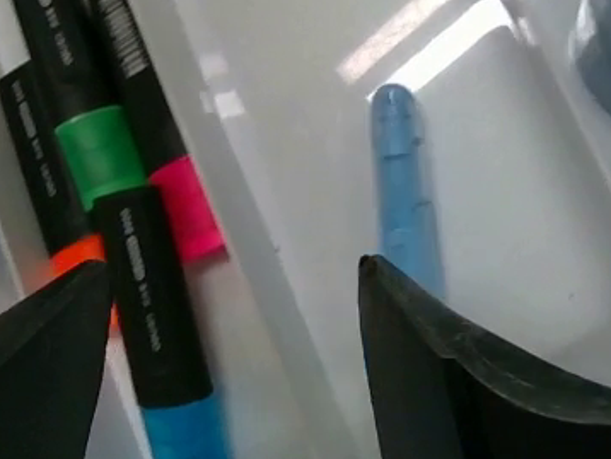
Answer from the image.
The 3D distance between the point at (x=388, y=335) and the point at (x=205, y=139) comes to 132 mm.
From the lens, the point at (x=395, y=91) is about 212 mm away.
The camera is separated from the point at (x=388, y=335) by 116 mm.
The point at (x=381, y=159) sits 214 mm from the camera.
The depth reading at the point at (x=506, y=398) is 74 mm.
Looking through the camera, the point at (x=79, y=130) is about 232 mm away.
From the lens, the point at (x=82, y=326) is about 120 mm away.
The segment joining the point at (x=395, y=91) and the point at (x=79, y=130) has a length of 110 mm.
